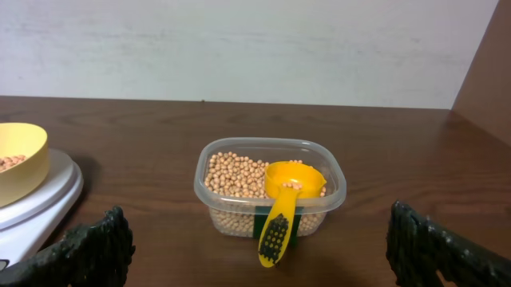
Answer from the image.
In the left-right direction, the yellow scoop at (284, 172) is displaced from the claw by 1.4 inches to the right.
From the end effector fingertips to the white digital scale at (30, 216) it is 11.4 inches.
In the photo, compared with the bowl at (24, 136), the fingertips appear lower.
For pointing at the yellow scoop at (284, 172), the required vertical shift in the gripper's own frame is down.
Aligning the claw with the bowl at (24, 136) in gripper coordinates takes 10.9 inches to the left and 2.0 inches down.
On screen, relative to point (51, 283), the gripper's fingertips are higher.
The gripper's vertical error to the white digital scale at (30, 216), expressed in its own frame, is 4.3 inches down.
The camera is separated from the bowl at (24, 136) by 12.1 inches.
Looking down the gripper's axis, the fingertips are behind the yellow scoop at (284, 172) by 7.6 inches.
